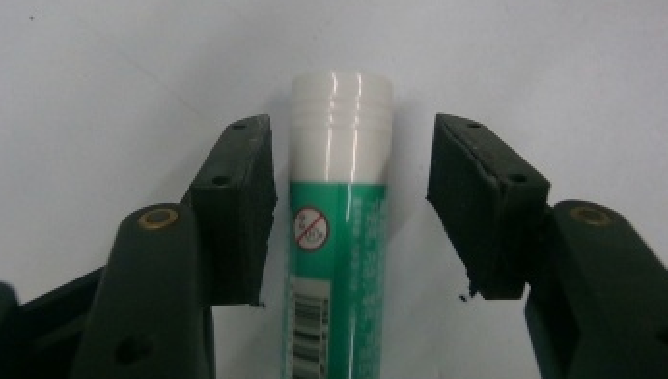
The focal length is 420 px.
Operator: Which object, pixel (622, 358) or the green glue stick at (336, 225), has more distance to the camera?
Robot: The green glue stick at (336, 225).
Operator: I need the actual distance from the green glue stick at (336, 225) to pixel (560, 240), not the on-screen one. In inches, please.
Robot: 1.8 inches.
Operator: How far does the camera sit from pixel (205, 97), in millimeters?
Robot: 119 millimeters.
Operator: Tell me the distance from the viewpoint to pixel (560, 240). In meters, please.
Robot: 0.068 meters.
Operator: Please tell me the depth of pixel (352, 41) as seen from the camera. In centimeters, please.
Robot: 11.9 centimeters.
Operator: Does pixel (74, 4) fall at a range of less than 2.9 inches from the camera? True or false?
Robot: False.
